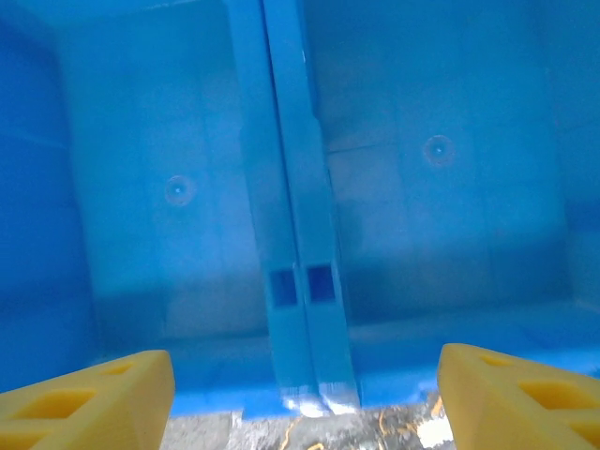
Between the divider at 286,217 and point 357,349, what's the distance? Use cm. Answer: 10.7 centimetres
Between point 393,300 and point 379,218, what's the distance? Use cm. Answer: 4.8 centimetres
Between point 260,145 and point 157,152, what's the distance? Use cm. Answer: 13.7 centimetres
